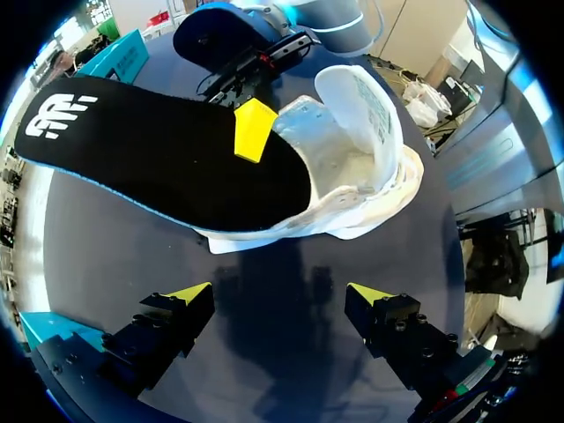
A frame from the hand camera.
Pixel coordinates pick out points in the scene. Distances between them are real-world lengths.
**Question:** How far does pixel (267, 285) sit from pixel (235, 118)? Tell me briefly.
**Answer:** Close to 6.5 in.

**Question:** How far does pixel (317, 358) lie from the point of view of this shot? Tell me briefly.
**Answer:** It's roughly 6.8 in from the lens.

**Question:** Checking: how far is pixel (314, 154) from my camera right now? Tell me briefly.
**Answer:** That's 6.8 in.

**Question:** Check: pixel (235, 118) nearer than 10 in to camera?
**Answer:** Yep

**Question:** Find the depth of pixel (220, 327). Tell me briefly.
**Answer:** Looks like 7.0 in.

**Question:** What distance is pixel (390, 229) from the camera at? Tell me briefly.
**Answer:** Pixel (390, 229) sits about 8.6 in away.

